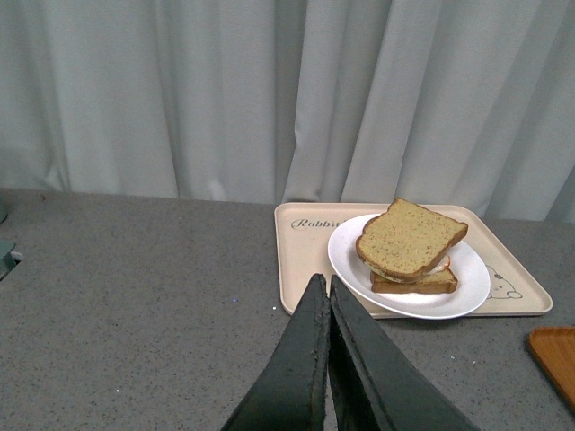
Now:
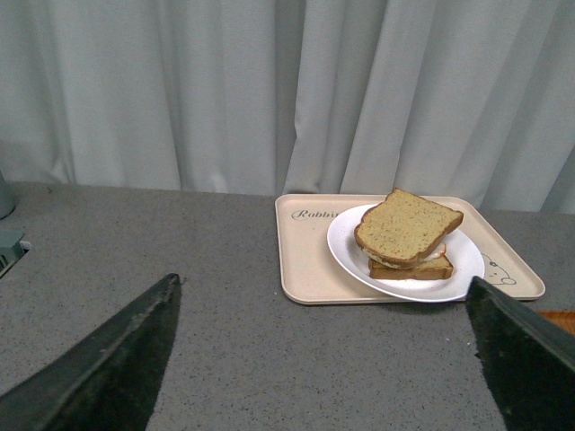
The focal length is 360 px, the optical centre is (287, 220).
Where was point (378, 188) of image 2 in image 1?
[380, 196]
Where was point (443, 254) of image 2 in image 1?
[447, 267]
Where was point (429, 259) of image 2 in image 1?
[433, 272]
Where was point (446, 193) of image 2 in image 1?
[450, 202]
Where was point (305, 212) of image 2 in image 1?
[305, 221]
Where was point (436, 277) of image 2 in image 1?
[439, 290]
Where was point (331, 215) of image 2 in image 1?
[331, 224]
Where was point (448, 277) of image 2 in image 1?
[452, 291]
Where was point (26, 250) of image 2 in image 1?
[17, 261]
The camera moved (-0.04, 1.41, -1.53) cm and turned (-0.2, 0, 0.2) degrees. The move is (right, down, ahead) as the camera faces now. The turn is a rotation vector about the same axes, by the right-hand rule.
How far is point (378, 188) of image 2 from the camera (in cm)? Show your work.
In image 1: (380, 196)
Lens distortion: small
Corrected for the turn = (380, 196) rotated by (0.2, 0, -0.2) degrees = (380, 194)
Disparity in y = 194 - 188 = 6 px, too small to triangulate
Estimated depth ≈ 68.5 cm
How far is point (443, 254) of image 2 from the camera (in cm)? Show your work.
In image 1: (447, 267)
Lens distortion: small
Corrected for the turn = (447, 267) rotated by (0.2, 0, -0.2) degrees = (447, 265)
Disparity in y = 265 - 254 = 11 px
Pixels from centre = 265 - 220 = 45 px
Depth = (focal length × move down - pixels from centre × move ahead) / disparity = (360 × 1.41 - 45 × (-1.53)) / 11 = (507.6 - (-68.85)) / 11 = 576.45 / 11 = 52.4 cm
